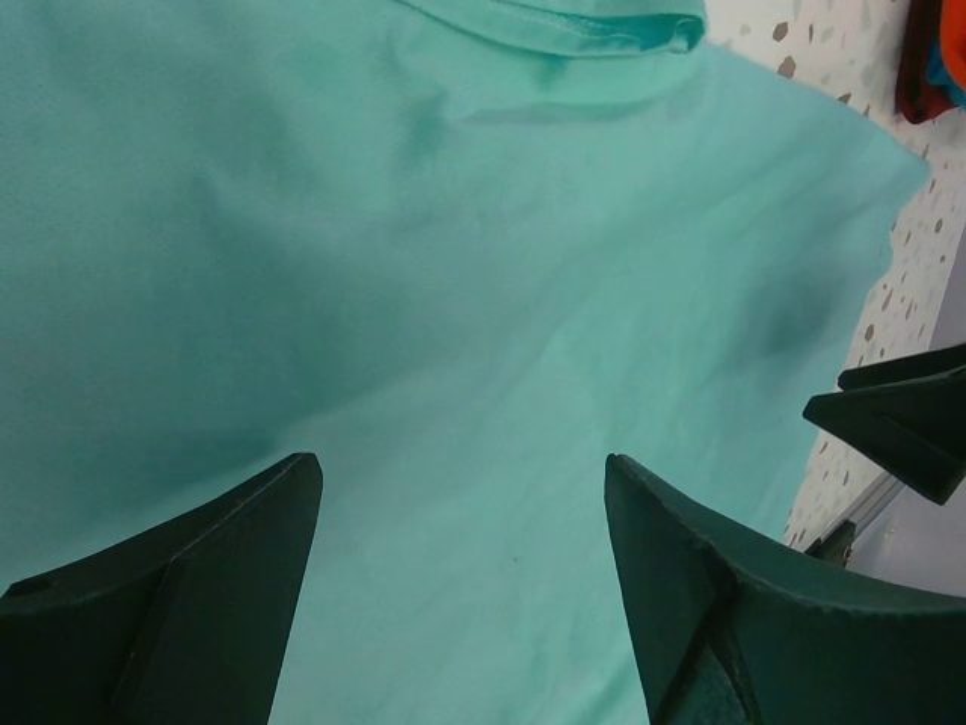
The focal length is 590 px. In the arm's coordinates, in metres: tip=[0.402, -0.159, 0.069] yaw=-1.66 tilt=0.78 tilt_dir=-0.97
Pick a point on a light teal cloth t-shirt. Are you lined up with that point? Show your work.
Light teal cloth t-shirt: at (464, 249)
Going straight down, the gripper lands at: (350, 385)
Gap right in the picture: about 0.046 m
Gap up in the picture: about 0.040 m
Picture right, in the arm's axes = (cos(yaw), sin(yaw)) = (cos(-1.66), sin(-1.66)) = (-0.089, -0.996)
Picture up, in the arm's axes = (-sin(yaw), cos(yaw)) = (0.996, -0.089)
Move = gap right * picture right + gap up * picture up = 0.046 * (-0.089, -0.996) + 0.040 * (0.996, -0.089) = (0.036, -0.049) m
Goal = tip + move = (0.402, -0.159) + (0.036, -0.049) = (0.438, -0.208) m
Distance to move = sqrt(0.036^2 + (-0.049)^2) = 0.061 m
Lined up (within 0.02 m)? 0.061 >= 0.02, so no
